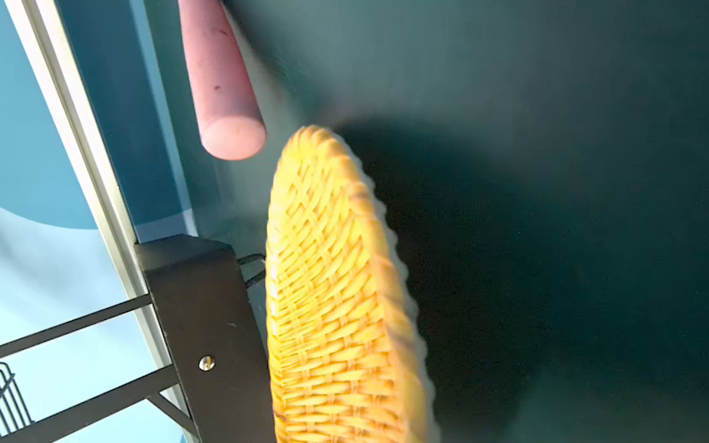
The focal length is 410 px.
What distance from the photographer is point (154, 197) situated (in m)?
0.544

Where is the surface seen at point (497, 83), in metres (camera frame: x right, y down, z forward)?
(0.030, -0.027, 0.083)

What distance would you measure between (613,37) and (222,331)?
26.1cm

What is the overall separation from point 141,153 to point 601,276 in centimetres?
52.7

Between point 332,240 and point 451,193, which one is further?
point 332,240

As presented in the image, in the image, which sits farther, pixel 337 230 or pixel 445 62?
pixel 337 230

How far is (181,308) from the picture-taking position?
264mm

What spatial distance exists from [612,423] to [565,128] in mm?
57

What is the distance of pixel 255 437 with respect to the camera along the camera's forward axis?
27.4 cm

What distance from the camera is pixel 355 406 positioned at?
0.473ft

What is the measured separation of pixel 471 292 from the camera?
0.351 feet

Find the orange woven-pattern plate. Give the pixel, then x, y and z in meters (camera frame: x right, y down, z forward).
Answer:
(334, 323), at (-0.006, 0.035, 0.151)

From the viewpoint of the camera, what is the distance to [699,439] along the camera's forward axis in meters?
0.062

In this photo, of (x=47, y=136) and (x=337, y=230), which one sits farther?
(x=47, y=136)

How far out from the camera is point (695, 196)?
5.5 cm

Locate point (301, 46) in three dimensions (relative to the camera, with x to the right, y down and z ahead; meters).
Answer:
(-0.018, -0.059, 0.158)

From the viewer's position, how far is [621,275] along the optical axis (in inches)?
2.69
